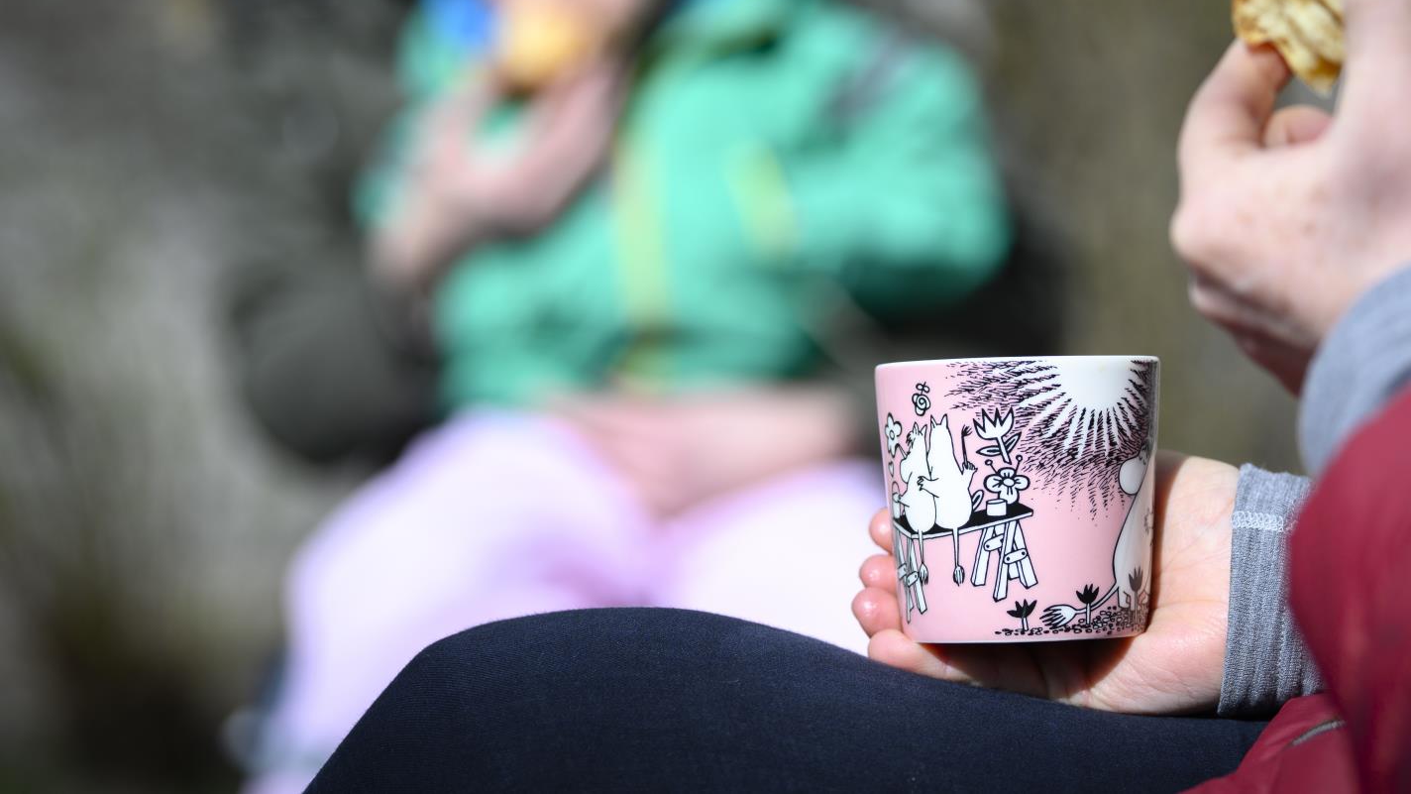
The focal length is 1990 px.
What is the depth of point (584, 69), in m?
1.15
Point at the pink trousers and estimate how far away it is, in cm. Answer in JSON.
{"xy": [540, 556], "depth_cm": 95.2}
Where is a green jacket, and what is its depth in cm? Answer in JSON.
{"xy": [724, 203], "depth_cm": 112.1}
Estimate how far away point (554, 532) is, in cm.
96.1
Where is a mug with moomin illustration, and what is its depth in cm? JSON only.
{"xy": [1019, 493], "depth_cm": 57.8}
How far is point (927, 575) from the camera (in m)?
0.59
